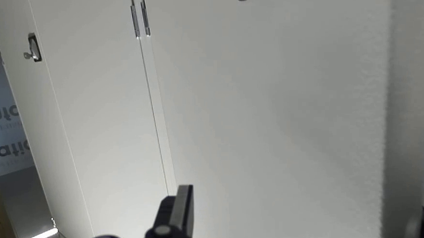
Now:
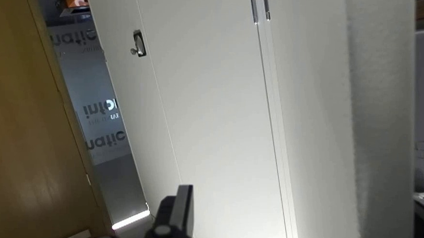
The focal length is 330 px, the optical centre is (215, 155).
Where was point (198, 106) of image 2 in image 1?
[93, 118]
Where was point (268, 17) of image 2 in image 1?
[148, 33]
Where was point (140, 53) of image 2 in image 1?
[35, 58]
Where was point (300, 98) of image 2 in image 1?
[180, 116]
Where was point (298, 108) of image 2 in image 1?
[179, 126]
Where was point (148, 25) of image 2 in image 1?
[41, 29]
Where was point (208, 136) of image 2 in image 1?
[105, 150]
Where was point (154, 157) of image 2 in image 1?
[56, 170]
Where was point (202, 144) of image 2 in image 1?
[100, 158]
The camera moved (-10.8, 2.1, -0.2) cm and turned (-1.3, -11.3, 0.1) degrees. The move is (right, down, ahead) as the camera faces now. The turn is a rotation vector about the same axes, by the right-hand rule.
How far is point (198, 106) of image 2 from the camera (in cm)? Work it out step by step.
Same point in image 1: (93, 118)
Lens distortion: small
With the camera's turn undone = (93, 118) rotated by (1.3, 11.3, -0.1) degrees = (163, 113)
Parallax in x = 163 - 198 = -35 px
Pixels from centre = 163 - 215 = -52 px
Depth = (focal length · move right - pixels from centre · move ahead) / parallax = (330 · (-10.8) - (-52) · (-0.2)) / (-35) = (-3564 - 10.4) / (-35) = -3574.4 / (-35) = 102.1 cm
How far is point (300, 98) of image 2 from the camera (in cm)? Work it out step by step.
Same point in image 1: (180, 116)
Lens distortion: small
With the camera's turn undone = (180, 116) rotated by (1.3, 11.3, -0.1) degrees = (245, 108)
Parallax in x = 245 - 300 = -55 px
Pixels from centre = 245 - 215 = 30 px
Depth = (focal length · move right - pixels from centre · move ahead) / parallax = (330 · (-10.8) - 30 · (-0.2)) / (-55) = (-3564 - (-6)) / (-55) = -3558 / (-55) = 64.7 cm
